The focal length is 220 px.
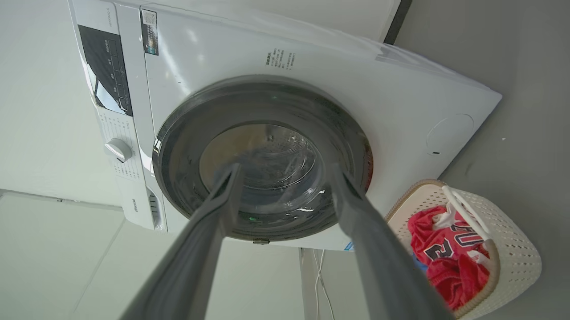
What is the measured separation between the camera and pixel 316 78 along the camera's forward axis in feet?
1.314

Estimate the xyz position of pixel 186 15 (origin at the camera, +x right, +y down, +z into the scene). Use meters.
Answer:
(-0.148, -0.219, 0.337)

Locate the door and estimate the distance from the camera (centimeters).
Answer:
[187,134], 42.4 centimeters

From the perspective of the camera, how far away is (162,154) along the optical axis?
438mm

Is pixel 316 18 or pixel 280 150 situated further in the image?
pixel 316 18

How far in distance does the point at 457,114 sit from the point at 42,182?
6.867 ft

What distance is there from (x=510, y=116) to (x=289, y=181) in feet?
1.691

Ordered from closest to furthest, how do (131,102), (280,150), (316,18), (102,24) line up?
(102,24)
(131,102)
(280,150)
(316,18)

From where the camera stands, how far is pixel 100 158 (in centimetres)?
122.0

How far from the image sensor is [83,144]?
1166mm

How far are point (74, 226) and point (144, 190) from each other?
1.226 m

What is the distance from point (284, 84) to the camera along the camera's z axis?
36.1cm

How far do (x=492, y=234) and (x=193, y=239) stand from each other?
0.448 metres

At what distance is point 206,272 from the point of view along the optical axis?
69 mm

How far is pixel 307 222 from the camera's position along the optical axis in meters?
0.609

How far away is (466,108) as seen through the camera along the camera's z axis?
451mm

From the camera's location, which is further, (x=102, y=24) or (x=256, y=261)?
(x=256, y=261)

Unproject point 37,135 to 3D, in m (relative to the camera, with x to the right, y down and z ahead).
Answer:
(-1.312, -0.108, 1.122)
